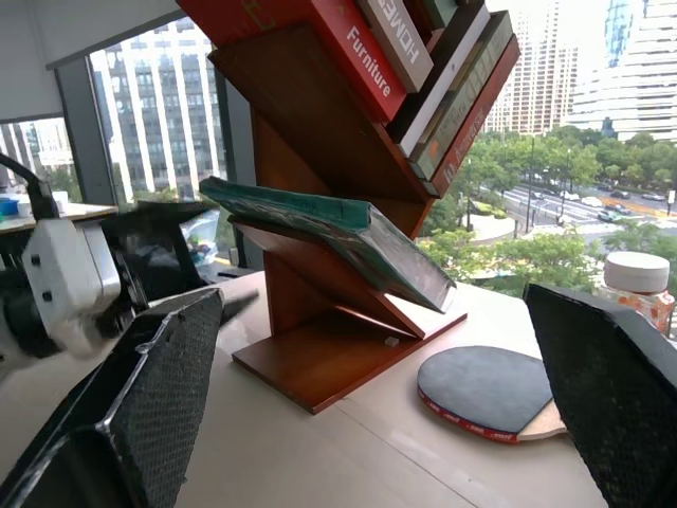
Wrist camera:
Report the depth value at the book at [339, 228]. Not visible? Then just say 'can't see it'.
291 millimeters

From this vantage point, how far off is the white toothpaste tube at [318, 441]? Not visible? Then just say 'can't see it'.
can't see it

At which pixel can you see the wooden bookshelf, and how far away, in millimeters? Not visible? Then just say 'can't see it'.
[316, 308], 569 millimeters

